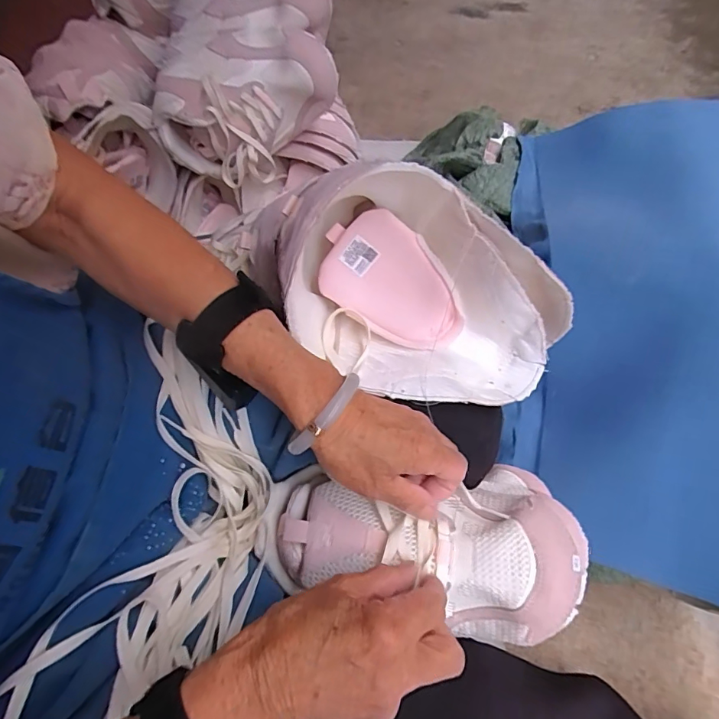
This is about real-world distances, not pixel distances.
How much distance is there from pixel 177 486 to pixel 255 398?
0.289ft

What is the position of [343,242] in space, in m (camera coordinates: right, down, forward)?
(-0.013, -0.097, 0.388)

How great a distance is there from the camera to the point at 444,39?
1255 mm

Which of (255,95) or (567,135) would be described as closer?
(255,95)

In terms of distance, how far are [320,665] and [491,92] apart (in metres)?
1.280

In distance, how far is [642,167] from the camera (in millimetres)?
703

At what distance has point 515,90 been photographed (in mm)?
1139

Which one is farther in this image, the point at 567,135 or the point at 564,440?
the point at 567,135

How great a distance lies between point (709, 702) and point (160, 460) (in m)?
0.752

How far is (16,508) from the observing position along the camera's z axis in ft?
0.837

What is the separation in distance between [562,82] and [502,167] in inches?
20.01

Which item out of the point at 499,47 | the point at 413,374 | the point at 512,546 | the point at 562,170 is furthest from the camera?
the point at 499,47

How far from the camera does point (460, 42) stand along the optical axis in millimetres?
1218

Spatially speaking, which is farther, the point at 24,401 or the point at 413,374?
the point at 413,374

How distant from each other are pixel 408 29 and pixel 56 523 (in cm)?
147.3

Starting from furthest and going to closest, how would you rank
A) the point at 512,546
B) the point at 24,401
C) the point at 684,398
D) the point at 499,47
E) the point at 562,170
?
the point at 499,47 > the point at 562,170 > the point at 684,398 > the point at 512,546 > the point at 24,401

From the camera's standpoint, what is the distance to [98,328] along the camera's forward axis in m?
0.340

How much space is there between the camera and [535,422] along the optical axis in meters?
0.616

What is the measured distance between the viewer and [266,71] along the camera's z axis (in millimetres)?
569

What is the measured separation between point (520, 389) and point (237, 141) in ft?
1.569

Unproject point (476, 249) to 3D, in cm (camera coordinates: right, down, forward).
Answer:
(8.7, -8.2, 35.0)

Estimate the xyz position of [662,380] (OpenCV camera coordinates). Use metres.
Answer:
(0.381, 0.026, 0.589)

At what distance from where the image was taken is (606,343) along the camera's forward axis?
62.1 cm
